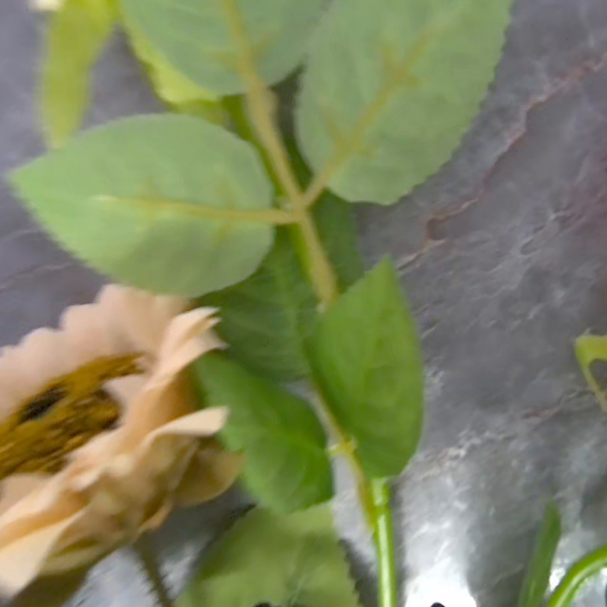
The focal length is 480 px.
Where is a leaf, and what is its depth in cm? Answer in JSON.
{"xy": [405, 49], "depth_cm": 8.4}
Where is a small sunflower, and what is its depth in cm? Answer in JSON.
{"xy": [56, 449], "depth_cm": 9.6}
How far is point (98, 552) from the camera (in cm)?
8.9
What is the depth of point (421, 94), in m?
0.087
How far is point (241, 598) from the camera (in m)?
0.140
